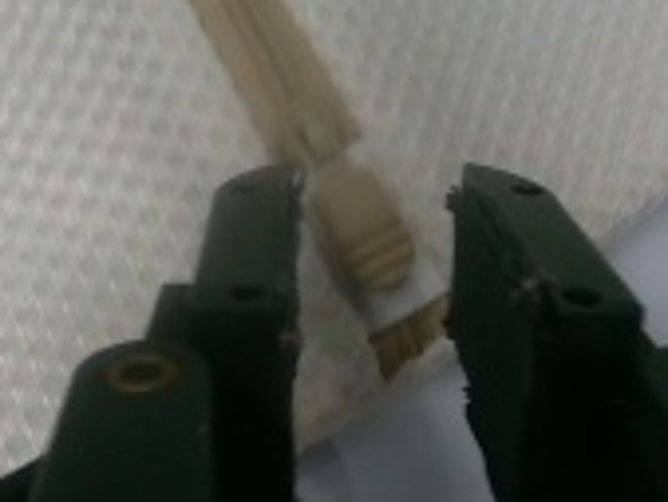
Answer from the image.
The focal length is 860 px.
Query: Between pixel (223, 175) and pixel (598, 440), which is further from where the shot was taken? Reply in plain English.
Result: As for pixel (598, 440) and pixel (223, 175), the farther away is pixel (223, 175).
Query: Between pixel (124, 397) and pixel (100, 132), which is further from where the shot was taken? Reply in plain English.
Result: As for pixel (100, 132) and pixel (124, 397), the farther away is pixel (100, 132).
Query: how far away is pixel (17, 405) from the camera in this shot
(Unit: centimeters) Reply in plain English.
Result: The z-distance from the camera to pixel (17, 405) is 10.1 cm.
